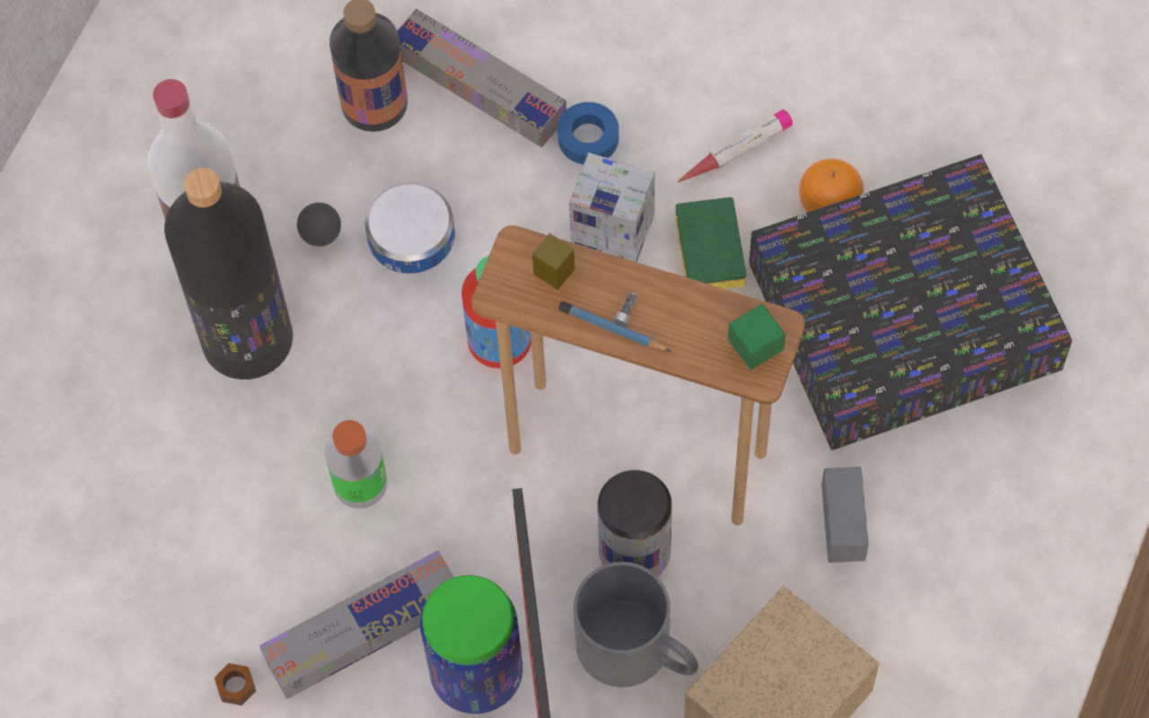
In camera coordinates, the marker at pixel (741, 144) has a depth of 2.8 m.
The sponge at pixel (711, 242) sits 2.7 m from the camera.
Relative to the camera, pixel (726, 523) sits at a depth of 2.6 m.
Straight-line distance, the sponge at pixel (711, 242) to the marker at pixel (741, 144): 0.1 m.
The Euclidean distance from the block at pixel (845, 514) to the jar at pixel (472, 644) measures 0.4 m.
